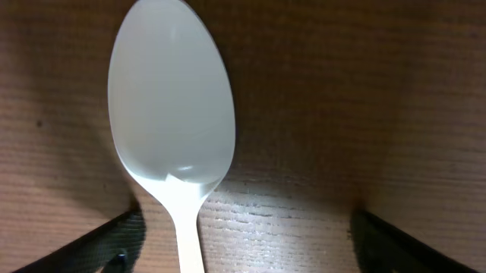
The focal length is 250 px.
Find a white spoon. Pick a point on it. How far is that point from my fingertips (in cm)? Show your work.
Where the fingertips would meet: at (242, 223), depth ≈ 9.5 cm
White spoon: at (171, 99), depth ≈ 7.4 cm
Ahead = object depth − fingertip depth = 7.4 − 9.5 = -2.1 cm
Right of the fingertips ≈ -2.1 cm
Down from the fingertips ≈ -4.5 cm
Straight-line distance = √(ahead² + right² + down²) = √((-2.1)² + (-2.1)² + (-4.5)²) = 5.4 cm
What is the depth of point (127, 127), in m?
0.078
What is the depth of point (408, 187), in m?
0.089
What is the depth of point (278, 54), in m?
0.069
